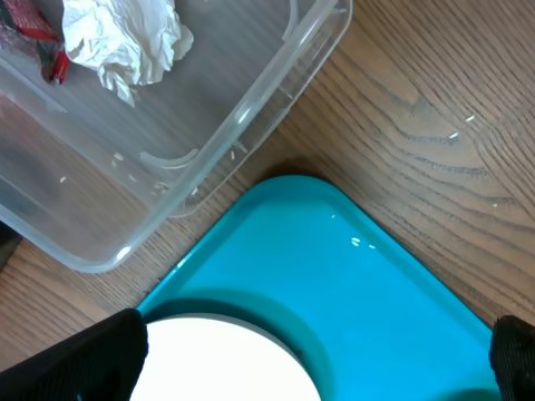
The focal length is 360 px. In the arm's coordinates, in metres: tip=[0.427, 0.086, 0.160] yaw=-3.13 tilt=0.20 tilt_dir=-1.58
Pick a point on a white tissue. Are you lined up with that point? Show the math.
White tissue: at (126, 37)
Where the gripper would land: (319, 191)
Error right in the image ≈ -0.102 m
Error up in the image ≈ 0.092 m
Image right, in the arm's axes = (cos(yaw), sin(yaw)) = (cos(-3.13), sin(-3.13)) = (-1.000, -0.012)
Image up, in the arm's axes = (-sin(yaw), cos(yaw)) = (0.012, -1.000)
Move = error right · image right + error up · image up = -0.102 · (-1.000, -0.012) + 0.092 · (0.012, -1.000) = (0.103, -0.091) m
New position = tip + move = (0.427, 0.086) + (0.103, -0.091) = (0.530, -0.005) m
Distance to move = √(0.103² + (-0.091)²) = 0.137 m
Lined up (within 0.02 m)? 0.137 ≥ 0.02, so no
